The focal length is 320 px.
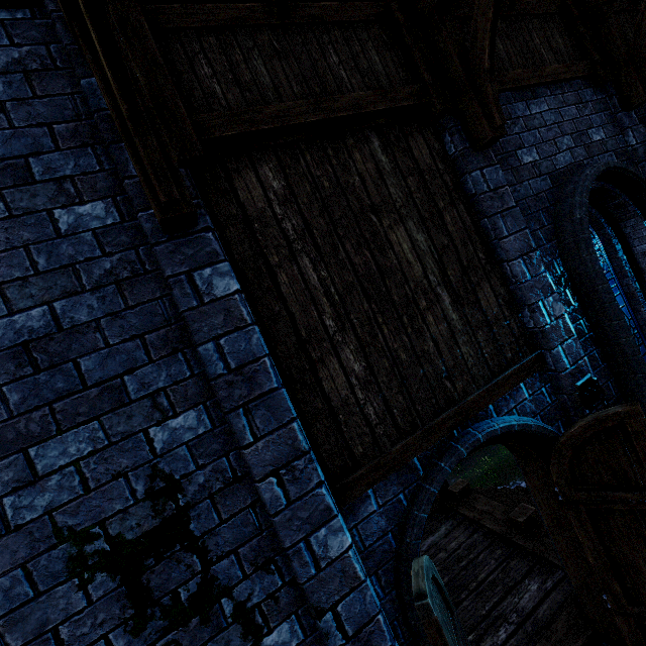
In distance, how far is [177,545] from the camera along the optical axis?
6.46ft

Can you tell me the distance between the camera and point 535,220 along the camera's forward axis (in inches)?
139

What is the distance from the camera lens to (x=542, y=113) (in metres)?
3.87

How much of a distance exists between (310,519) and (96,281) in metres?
2.09

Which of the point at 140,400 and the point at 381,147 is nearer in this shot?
the point at 140,400

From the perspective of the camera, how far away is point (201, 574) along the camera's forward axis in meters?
1.99

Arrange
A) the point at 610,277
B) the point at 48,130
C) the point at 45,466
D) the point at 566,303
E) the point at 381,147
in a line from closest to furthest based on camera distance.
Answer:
the point at 45,466 < the point at 48,130 < the point at 381,147 < the point at 566,303 < the point at 610,277

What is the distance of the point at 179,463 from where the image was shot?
2039 millimetres

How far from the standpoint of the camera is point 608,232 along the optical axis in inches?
174

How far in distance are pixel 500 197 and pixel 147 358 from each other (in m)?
3.52

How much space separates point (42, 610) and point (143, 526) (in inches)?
22.4

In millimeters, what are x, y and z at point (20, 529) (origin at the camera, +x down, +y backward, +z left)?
(1115, -1745, 1633)

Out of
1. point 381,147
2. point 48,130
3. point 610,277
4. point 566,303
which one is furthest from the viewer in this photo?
point 610,277

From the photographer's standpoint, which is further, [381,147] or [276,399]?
[381,147]

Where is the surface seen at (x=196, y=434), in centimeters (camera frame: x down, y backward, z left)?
(72, -210, 82)

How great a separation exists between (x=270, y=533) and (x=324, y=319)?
1542 millimetres

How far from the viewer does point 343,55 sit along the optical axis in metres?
2.96

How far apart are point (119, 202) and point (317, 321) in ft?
5.23

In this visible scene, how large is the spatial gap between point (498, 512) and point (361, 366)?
5.01 m

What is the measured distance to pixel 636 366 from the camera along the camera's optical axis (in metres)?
3.32

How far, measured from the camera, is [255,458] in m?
2.13

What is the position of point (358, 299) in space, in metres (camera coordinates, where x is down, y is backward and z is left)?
(-0.20, -2.73, -0.30)
